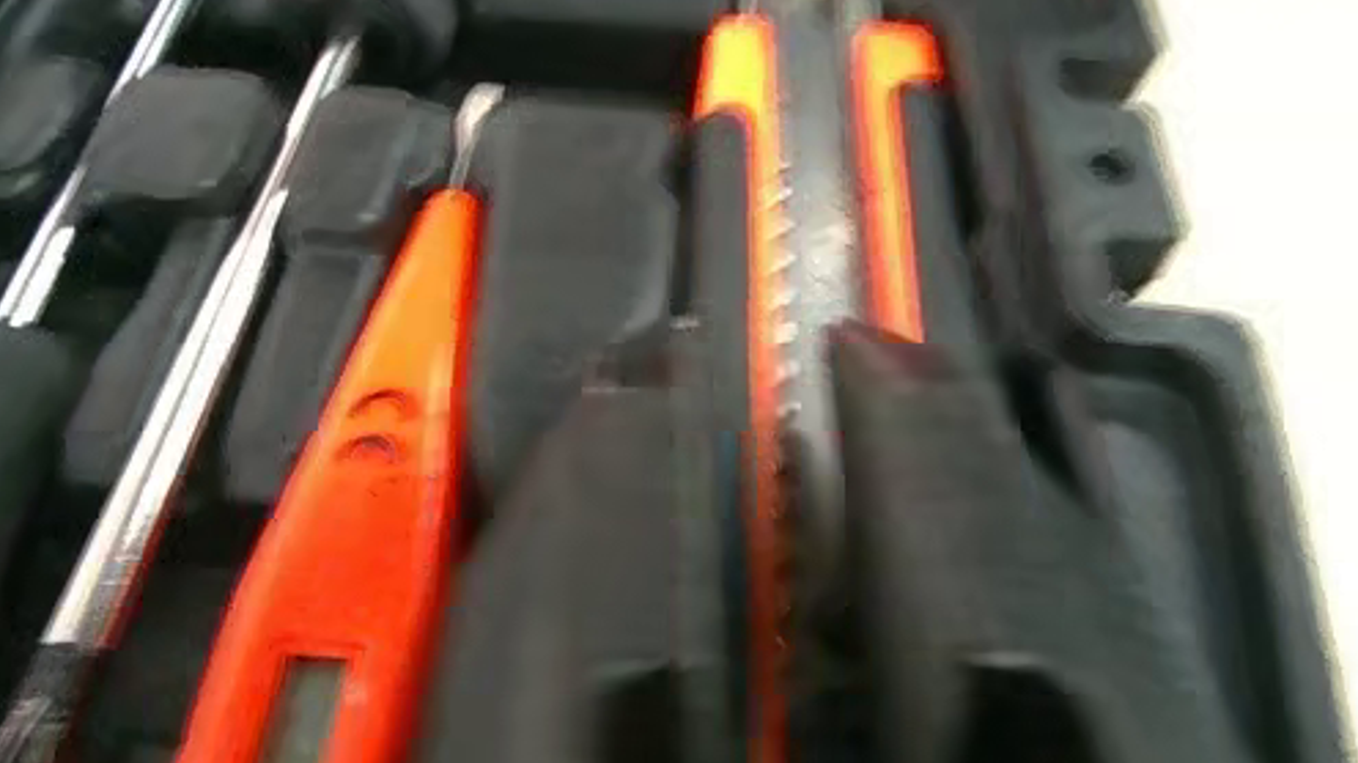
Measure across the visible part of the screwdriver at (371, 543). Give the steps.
Physical size ~ 1.6 cm
Edges: (275, 510), (449, 570)
Apparent size = sqrt((449 - 275)**2 + (570 - 510)**2) = 184 px
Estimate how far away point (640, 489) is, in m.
0.071
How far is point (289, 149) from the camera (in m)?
0.118
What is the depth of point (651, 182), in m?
0.114
